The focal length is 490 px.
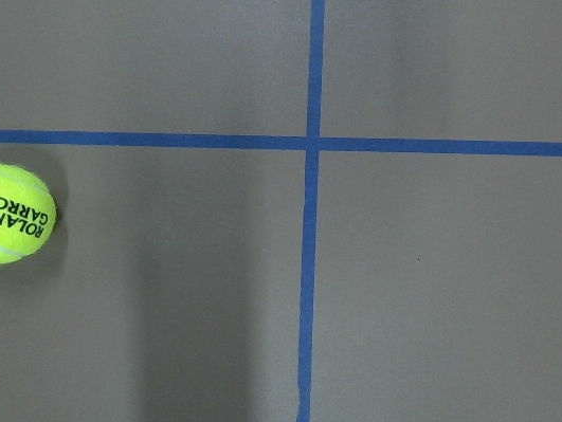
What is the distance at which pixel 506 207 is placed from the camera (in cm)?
36.1

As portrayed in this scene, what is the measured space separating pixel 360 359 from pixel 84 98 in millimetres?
290

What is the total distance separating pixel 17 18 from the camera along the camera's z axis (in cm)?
38.0

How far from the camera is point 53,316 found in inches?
14.96

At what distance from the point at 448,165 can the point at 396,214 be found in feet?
0.173

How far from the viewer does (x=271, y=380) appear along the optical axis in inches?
14.60

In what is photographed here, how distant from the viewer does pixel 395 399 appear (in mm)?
366

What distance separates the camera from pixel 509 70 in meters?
0.359

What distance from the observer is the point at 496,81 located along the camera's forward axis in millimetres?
360

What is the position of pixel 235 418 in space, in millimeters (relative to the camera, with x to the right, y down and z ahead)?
(-35, 158, 372)

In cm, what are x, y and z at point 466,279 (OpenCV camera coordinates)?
(13.8, 5.1, 36.3)

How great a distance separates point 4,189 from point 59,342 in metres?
0.129

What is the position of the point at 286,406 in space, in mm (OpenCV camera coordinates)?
(4, 148, 370)

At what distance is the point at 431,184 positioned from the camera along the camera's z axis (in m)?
0.363

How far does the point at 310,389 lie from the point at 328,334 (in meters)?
0.044

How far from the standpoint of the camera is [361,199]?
366 millimetres

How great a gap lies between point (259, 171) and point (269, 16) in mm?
118

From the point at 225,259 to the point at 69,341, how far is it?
0.137 m
